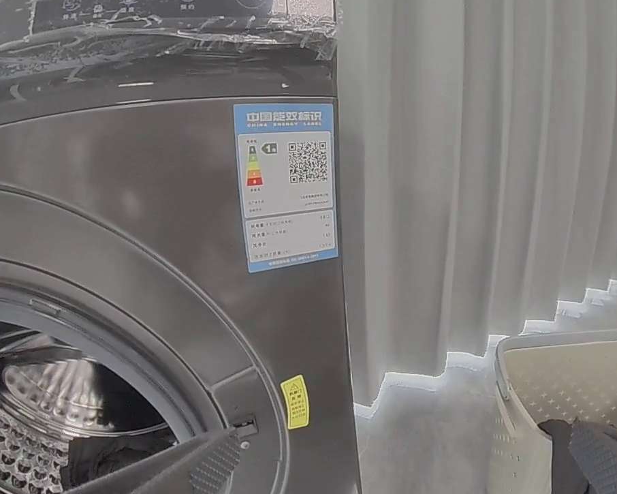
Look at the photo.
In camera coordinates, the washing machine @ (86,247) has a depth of 213 millimetres.
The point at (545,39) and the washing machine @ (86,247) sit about 1129 millimetres from each other.
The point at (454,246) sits 900 millimetres from the camera.
